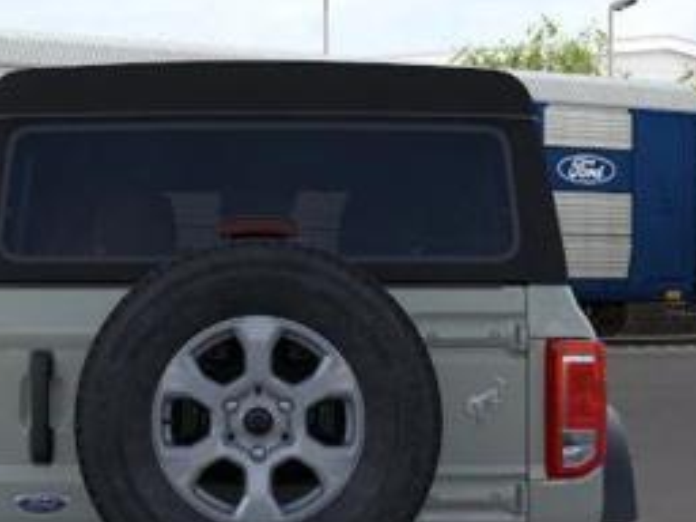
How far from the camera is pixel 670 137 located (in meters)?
28.8

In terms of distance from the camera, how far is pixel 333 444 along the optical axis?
13.3 ft

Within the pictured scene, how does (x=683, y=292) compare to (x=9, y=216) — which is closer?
(x=9, y=216)

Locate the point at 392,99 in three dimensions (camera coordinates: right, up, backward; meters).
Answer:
(0.12, 0.42, -4.51)

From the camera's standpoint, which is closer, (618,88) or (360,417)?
(360,417)

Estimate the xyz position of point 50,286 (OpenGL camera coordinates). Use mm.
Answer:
(-732, -63, -4225)

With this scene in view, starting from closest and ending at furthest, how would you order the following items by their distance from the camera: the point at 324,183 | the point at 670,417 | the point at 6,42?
the point at 324,183
the point at 670,417
the point at 6,42

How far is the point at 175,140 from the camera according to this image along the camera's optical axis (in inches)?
182

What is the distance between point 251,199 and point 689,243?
25.1 meters

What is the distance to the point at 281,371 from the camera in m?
4.09

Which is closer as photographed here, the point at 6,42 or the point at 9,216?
the point at 9,216

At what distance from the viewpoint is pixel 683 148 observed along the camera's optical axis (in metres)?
29.0

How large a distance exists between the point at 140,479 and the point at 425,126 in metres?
1.26

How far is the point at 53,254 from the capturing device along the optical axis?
446 centimetres

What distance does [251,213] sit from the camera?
479cm

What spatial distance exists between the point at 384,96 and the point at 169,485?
1.21 metres

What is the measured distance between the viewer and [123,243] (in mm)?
4578

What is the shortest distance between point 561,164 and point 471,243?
23061 mm

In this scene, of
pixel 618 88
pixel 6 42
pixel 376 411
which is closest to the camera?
pixel 376 411

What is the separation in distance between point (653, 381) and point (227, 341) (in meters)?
16.4

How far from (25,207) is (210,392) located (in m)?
0.84

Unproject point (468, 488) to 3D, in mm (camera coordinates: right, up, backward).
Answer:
(297, -558, -4265)

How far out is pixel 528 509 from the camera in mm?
4292
